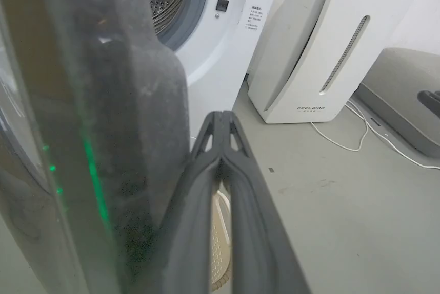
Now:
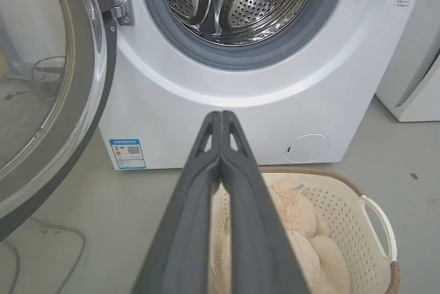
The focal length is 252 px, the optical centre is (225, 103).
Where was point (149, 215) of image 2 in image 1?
out of view
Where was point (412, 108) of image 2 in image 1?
[275, 112]
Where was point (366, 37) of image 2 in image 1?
[225, 52]
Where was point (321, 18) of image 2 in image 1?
[185, 31]
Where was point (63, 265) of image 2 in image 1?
out of view
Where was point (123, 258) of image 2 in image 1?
out of view
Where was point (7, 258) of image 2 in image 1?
out of view
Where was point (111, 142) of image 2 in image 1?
out of view
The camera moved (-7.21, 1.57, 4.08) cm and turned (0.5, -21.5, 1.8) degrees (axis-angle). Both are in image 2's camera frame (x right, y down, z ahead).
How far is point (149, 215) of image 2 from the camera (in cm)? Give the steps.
In image 1: out of view, so can't triangulate
Estimated depth ≈ 58.9 cm
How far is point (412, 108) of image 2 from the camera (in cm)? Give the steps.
In image 1: (275, 112)
Lens distortion: too large to triangulate
Estimated depth ≈ 82.4 cm
